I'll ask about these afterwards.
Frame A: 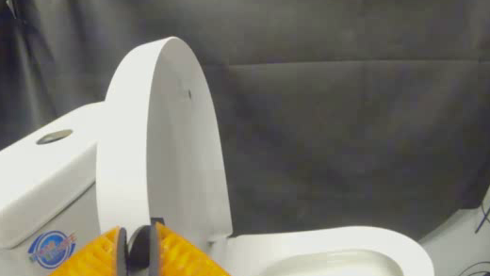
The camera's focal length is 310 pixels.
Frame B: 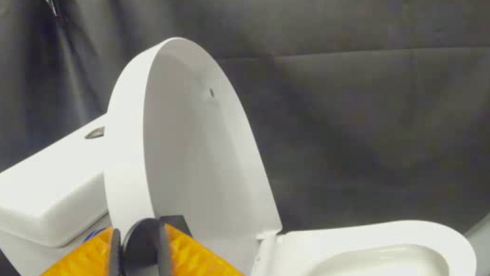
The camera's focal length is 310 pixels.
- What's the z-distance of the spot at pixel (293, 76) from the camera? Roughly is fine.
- about 68 cm
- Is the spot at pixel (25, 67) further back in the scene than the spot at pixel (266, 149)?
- no
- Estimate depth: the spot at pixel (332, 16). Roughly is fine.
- about 61 cm
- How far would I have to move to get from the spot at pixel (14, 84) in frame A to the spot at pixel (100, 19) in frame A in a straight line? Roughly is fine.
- about 28 cm
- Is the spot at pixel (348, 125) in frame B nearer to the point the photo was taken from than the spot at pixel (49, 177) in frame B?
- no
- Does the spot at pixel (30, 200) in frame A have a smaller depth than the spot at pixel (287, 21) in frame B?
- yes
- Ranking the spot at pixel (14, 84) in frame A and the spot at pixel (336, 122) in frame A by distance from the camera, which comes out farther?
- the spot at pixel (336, 122) in frame A
